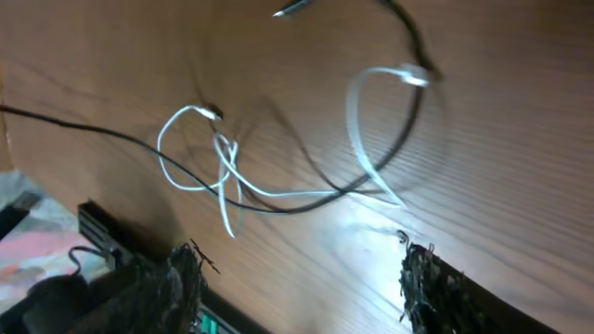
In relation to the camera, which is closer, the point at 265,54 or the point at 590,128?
the point at 590,128

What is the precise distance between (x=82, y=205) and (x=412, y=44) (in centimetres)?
58.1

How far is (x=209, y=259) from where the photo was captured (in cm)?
39.2

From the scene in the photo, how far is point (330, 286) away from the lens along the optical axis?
0.299 metres

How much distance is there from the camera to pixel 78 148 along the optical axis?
20.50 inches

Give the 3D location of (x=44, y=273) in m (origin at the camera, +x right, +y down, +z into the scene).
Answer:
(-0.743, 0.320, 0.885)

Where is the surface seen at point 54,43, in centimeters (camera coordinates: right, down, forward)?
(-39.5, -20.1, 49.0)

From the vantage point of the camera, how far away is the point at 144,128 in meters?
0.407

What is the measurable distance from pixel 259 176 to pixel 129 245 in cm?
28.1

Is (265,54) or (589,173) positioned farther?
(265,54)

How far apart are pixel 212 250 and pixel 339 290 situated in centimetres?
17.5

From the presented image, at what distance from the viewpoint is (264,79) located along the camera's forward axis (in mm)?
291

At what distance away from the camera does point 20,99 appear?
608 mm

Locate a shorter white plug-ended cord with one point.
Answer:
(355,121)

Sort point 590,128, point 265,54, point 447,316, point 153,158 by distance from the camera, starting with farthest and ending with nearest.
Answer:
point 153,158 > point 265,54 > point 590,128 > point 447,316

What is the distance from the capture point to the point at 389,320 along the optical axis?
273mm

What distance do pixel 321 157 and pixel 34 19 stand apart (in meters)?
0.572

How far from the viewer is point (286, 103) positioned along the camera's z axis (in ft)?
0.930
